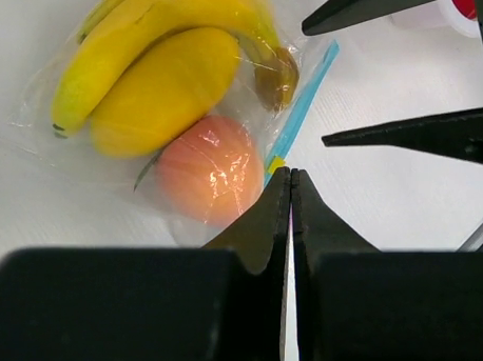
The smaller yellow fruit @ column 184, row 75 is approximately 2.1 in in width.
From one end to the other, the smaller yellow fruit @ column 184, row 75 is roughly 4.6 in.
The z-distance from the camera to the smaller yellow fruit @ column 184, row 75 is 10.5 in.
